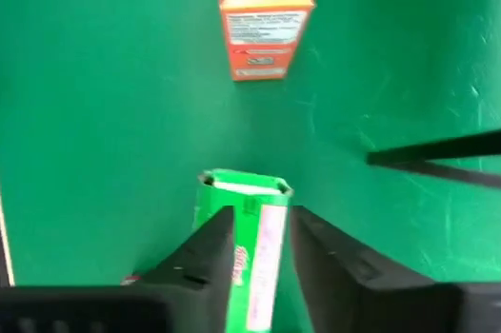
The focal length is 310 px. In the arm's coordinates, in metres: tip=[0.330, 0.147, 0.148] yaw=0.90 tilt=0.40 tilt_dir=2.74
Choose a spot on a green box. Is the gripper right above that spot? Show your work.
Green box: at (257, 194)
Spot straight below the gripper: (269, 217)
Offset right in the image ≈ -0.005 m
Offset up in the image ≈ 0.009 m
Image right, in the arm's axes = (cos(yaw), sin(yaw)) = (cos(0.90), sin(0.90)) = (0.622, 0.783)
Image up, in the arm's axes = (-sin(yaw), cos(yaw)) = (-0.783, 0.622)
Move = offset right × image right + offset up × image up = -0.005 × (0.622, 0.783) + 0.009 × (-0.783, 0.622) = (-0.010, 0.002) m
New position = tip + move = (0.330, 0.147) + (-0.010, 0.002) = (0.320, 0.149) m
Distance to move = √((-0.010)² + 0.002²) = 0.010 m
Lined up (within 0.02 m)? 0.010 < 0.02, so yes
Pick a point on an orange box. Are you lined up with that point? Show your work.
Orange box: at (264, 23)
Spot straight below the gripper: (269, 217)
Offset right in the image ≈ -0.003 m
Offset up in the image ≈ 0.092 m
Image right, in the arm's axes = (cos(yaw), sin(yaw)) = (cos(0.90), sin(0.90)) = (0.622, 0.783)
Image up, in the arm's axes = (-sin(yaw), cos(yaw)) = (-0.783, 0.622)
Move = offset right × image right + offset up × image up = -0.003 × (0.622, 0.783) + 0.092 × (-0.783, 0.622) = (-0.074, 0.055) m
New position = tip + move = (0.330, 0.147) + (-0.074, 0.055) = (0.256, 0.202) m
Distance to move = √((-0.074)² + 0.055²) = 0.092 m
Lined up (within 0.02 m)? 0.092 ≥ 0.02, so no
